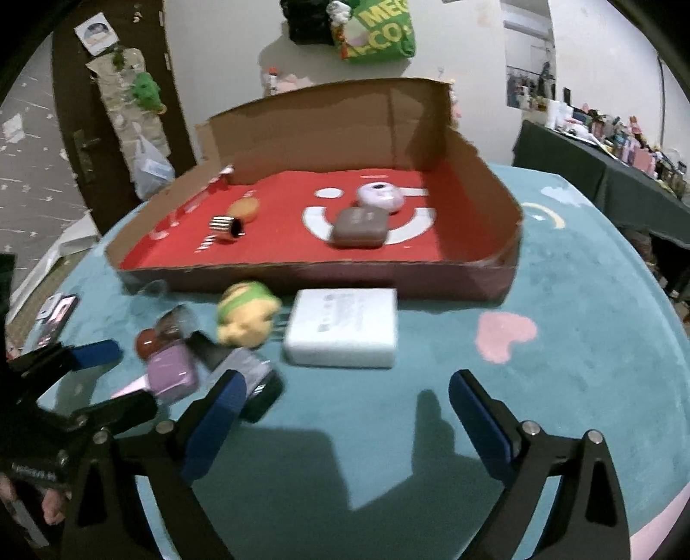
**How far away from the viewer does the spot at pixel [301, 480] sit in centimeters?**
~10.4 cm

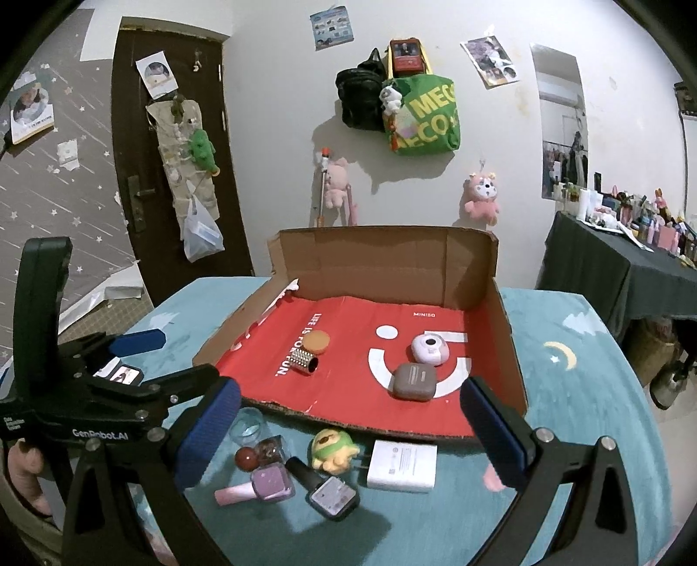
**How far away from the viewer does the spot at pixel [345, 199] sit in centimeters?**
~127.2 cm

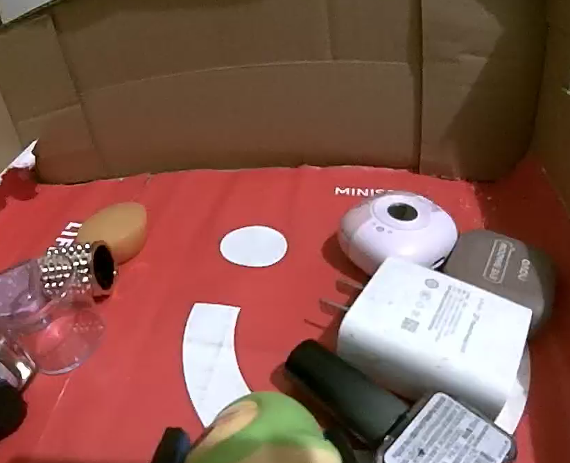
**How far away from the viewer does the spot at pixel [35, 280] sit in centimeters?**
~17.0 cm

